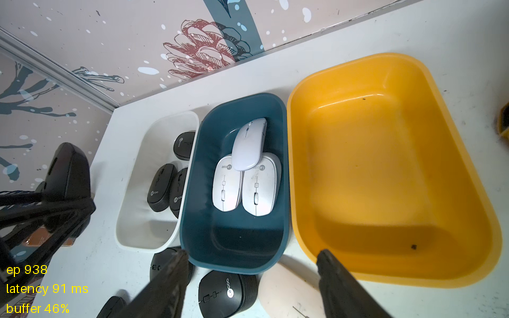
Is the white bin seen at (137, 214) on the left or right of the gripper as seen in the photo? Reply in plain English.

To bring the tool in line with the white bin seen at (137, 214), nudge it left.

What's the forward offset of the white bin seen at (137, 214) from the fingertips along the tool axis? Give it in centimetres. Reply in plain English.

Depth-wise, along the approach, the white bin seen at (137, 214) lies in front of the fingers by 21.5cm.

